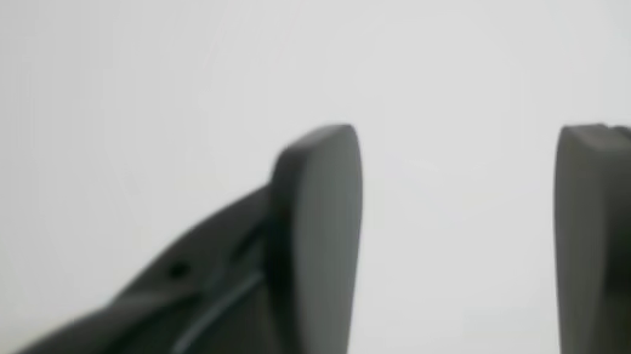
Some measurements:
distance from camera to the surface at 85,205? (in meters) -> Roughly 0.24 meters.
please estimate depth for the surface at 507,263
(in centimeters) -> Roughly 19 centimeters.
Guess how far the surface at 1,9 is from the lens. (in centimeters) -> Roughly 27 centimeters.
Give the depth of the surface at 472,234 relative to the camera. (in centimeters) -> Roughly 20 centimeters.
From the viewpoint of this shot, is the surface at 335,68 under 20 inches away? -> Yes.
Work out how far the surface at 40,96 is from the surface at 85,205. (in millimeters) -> Roughly 43 millimeters.
